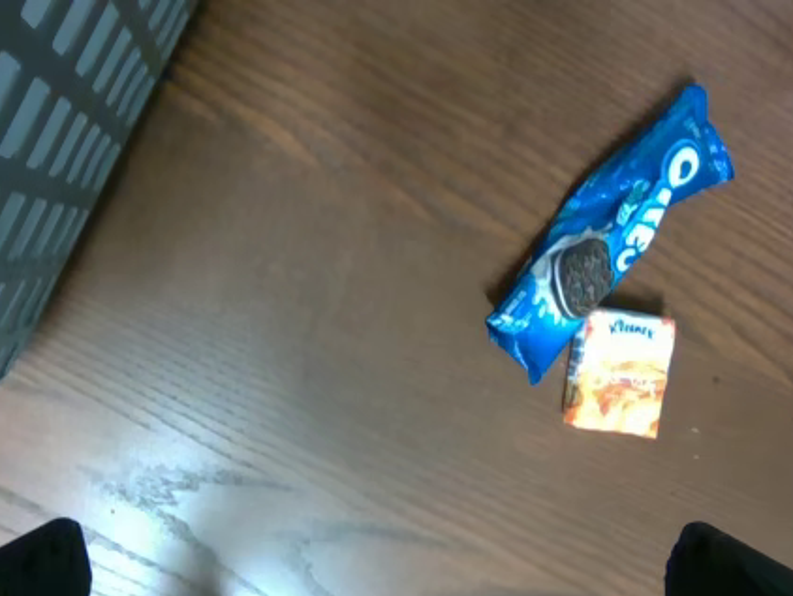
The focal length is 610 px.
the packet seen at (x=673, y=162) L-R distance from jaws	right 0.17 meters
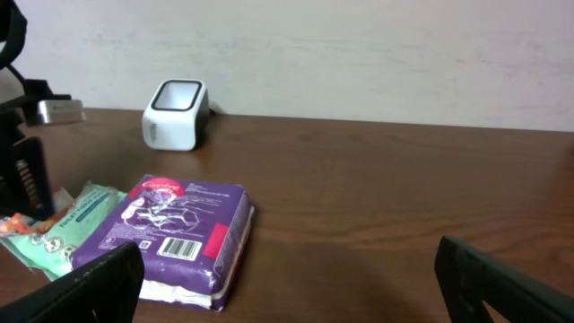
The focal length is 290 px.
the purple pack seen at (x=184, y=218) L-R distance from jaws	left 0.09 meters
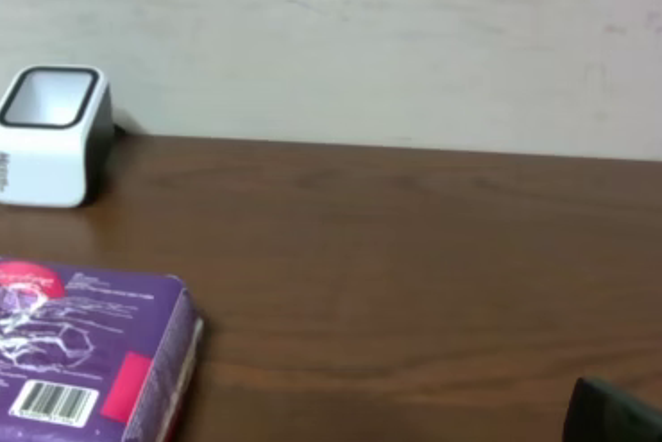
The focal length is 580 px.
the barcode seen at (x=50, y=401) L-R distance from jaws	left 0.09 meters
